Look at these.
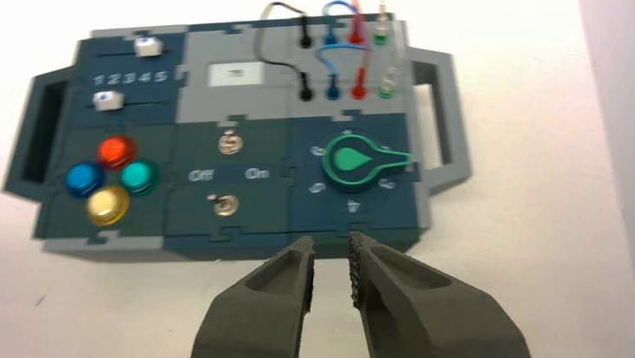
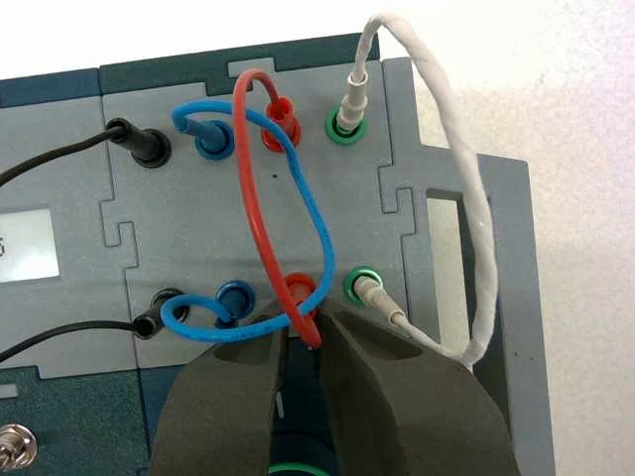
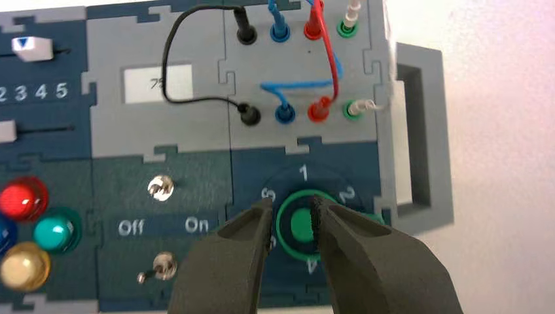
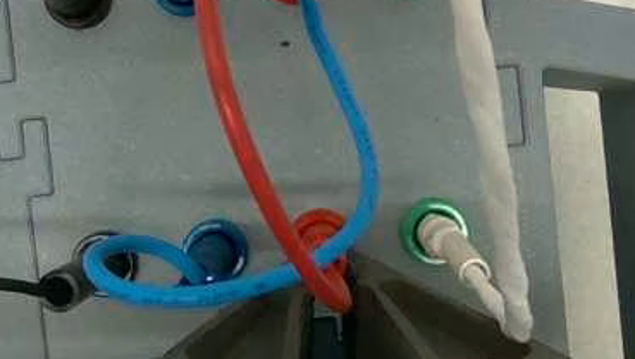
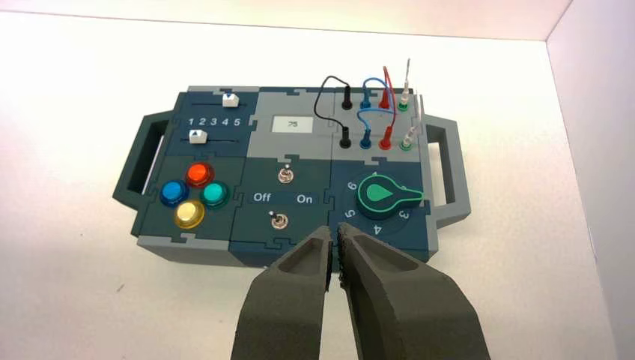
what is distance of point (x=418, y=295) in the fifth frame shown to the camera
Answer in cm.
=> 7.6
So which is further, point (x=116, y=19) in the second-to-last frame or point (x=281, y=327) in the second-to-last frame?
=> point (x=116, y=19) in the second-to-last frame
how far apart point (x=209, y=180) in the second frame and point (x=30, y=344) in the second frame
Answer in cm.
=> 9.0
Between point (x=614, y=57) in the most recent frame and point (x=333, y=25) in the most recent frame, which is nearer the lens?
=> point (x=614, y=57) in the most recent frame
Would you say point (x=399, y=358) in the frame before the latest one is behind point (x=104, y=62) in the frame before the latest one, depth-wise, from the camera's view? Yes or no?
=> No.
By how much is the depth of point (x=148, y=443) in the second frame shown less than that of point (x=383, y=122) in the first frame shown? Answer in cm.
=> 16.3
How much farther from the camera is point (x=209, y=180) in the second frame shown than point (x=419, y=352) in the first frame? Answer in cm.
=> 7.0
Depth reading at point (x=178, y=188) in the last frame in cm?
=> 35.3
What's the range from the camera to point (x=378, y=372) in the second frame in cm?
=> 8.4
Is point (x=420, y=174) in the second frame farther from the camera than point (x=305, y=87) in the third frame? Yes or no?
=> No.
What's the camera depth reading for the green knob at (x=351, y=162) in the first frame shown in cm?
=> 28.3
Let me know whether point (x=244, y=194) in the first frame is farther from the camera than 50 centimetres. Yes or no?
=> No.
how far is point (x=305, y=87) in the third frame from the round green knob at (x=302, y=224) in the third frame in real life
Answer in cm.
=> 9.4
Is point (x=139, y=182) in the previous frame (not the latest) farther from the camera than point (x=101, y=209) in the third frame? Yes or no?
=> No.
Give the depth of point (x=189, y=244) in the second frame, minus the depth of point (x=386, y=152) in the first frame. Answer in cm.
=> -13.4
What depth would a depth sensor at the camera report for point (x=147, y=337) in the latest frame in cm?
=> 35.9
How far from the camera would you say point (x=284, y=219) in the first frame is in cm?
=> 28.9
